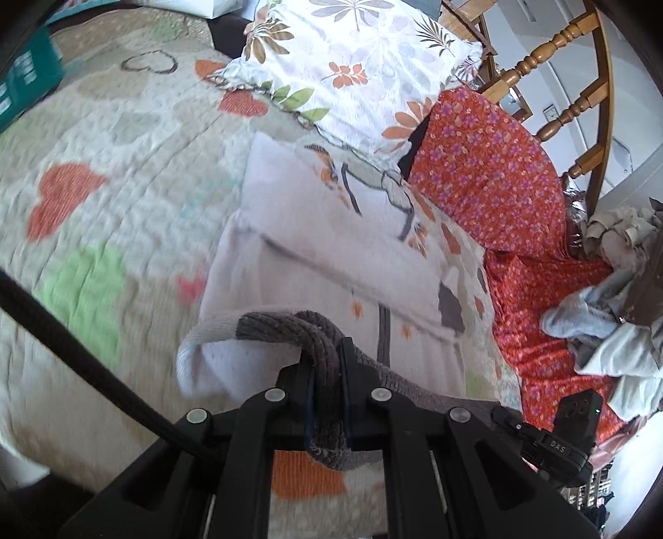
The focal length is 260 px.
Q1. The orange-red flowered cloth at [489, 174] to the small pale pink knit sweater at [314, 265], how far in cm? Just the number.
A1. 60

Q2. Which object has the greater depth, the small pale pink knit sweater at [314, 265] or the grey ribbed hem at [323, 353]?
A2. small pale pink knit sweater

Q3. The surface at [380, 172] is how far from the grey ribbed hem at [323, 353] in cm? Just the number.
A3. 48

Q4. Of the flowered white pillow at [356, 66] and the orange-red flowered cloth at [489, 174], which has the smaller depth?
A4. flowered white pillow

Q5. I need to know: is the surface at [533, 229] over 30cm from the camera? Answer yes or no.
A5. yes

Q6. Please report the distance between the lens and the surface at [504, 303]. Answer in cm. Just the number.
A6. 63

